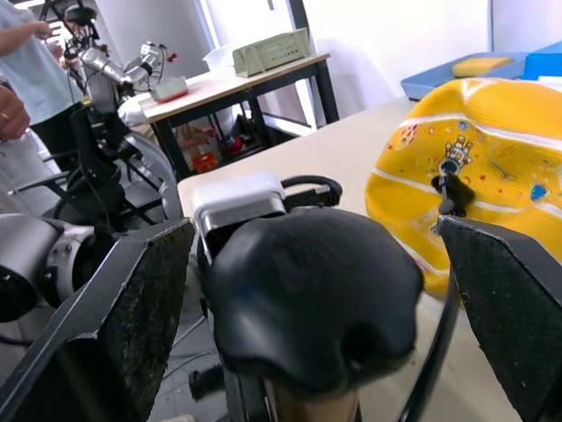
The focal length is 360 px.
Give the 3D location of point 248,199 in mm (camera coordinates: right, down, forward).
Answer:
(-15, -6, 168)

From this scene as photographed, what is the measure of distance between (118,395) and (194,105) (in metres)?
1.324

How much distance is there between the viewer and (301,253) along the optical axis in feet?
0.244

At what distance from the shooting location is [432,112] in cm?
26.6

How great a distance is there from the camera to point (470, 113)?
0.792 ft

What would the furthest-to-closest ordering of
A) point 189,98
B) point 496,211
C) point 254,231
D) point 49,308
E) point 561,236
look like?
point 189,98, point 49,308, point 496,211, point 561,236, point 254,231

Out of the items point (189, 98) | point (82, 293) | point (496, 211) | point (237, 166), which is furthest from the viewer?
point (189, 98)

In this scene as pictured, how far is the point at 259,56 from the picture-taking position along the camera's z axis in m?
1.411

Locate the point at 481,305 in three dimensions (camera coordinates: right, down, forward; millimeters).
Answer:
(47, 22, 82)

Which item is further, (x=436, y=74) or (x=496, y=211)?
(x=436, y=74)

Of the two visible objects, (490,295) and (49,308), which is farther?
(49,308)

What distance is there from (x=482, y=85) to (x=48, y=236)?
345 mm

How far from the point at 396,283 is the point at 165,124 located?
1.343 m

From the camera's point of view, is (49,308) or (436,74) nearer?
(49,308)

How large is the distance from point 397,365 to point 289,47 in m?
1.529

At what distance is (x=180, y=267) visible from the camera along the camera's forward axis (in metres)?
0.091

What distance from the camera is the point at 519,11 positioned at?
80.8cm

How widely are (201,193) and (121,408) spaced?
0.119 m

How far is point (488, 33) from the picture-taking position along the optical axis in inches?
34.82

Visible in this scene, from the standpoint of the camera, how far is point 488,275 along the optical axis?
7.9 cm

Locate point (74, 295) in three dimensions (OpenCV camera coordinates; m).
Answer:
(-0.038, 0.016, 0.065)

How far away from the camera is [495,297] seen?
0.251 ft

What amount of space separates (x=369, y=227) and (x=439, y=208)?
0.673 feet
